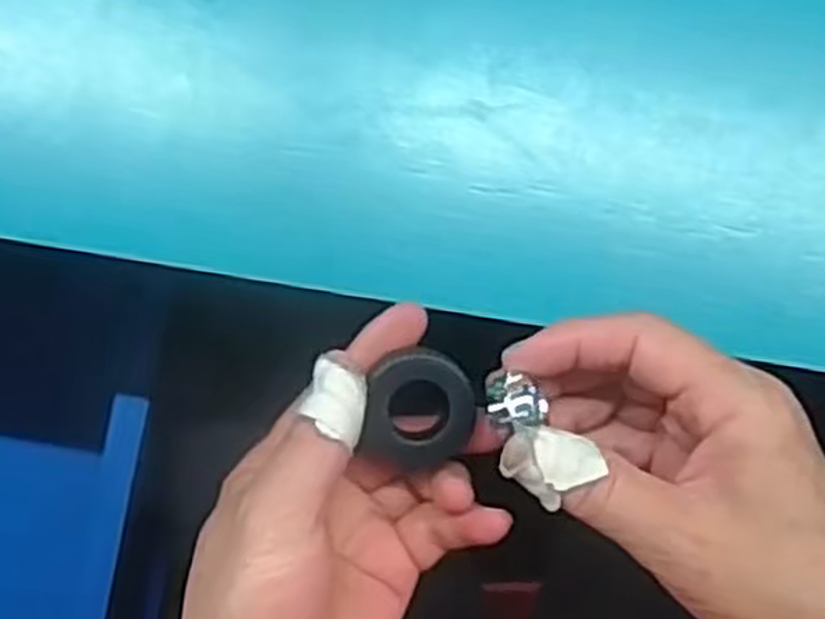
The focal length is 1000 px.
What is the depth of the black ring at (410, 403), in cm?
32.7
